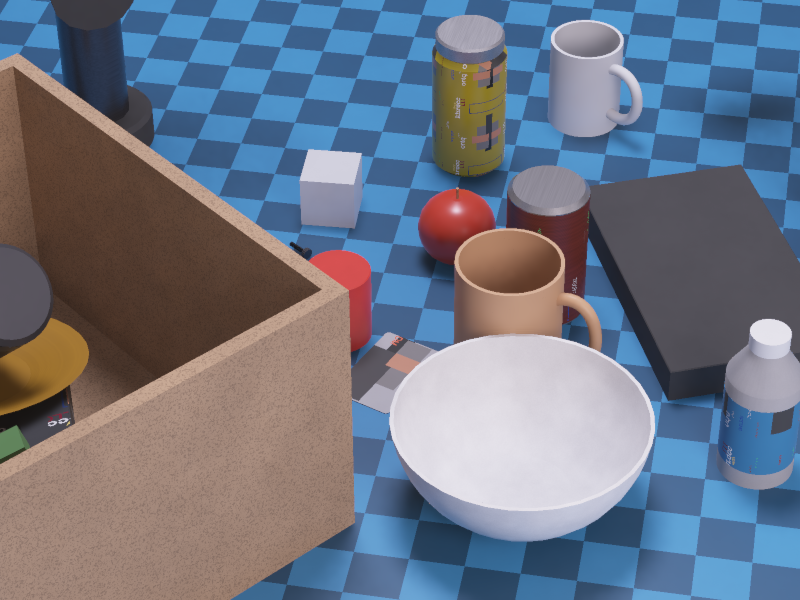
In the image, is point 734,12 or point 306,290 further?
point 734,12

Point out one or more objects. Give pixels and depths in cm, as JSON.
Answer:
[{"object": "card", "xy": [385, 370], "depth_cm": 181.5}, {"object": "box", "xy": [694, 270], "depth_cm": 186.6}]

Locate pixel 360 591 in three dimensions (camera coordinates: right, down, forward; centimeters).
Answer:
(-2.8, 20.9, 162.8)

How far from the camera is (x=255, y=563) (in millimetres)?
1622

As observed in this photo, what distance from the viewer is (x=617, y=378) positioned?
67.10 inches

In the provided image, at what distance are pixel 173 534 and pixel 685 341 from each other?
1.553ft

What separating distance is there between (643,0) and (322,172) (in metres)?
0.472

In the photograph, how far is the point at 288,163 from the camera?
80.30 inches

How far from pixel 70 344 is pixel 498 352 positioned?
1.063 feet

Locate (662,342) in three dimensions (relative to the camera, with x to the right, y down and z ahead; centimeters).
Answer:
(20.7, 3.4, 179.4)

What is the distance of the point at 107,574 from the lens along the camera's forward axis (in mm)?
1514

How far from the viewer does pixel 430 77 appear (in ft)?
7.046

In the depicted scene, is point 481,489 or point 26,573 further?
point 481,489

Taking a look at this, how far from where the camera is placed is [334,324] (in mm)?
1551

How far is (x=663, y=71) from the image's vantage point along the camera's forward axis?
84.77 inches

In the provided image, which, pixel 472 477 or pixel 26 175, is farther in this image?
pixel 26 175

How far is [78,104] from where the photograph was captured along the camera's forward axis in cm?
172.2

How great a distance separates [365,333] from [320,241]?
0.145m
